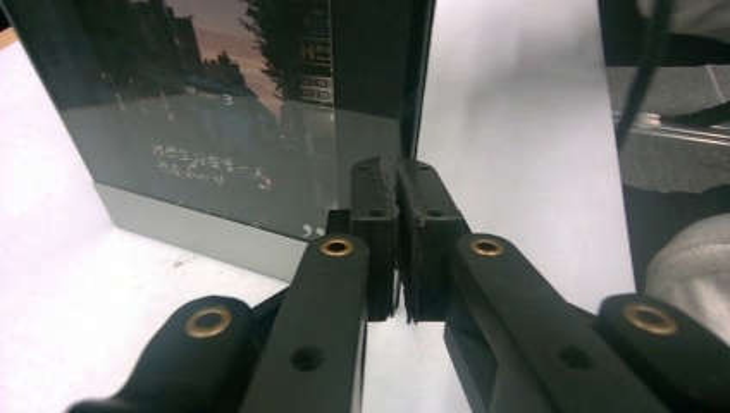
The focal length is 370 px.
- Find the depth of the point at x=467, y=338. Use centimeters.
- The depth is 7.7 centimeters.
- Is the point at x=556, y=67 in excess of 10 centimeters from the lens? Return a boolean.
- true
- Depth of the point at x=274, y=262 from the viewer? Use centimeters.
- I'd say 16.6 centimeters.
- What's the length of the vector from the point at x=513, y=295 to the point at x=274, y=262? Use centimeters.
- 12.2 centimeters
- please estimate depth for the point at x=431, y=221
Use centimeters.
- About 8.1 centimeters from the camera.
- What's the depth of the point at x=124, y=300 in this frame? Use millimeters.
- It's about 170 millimeters away.
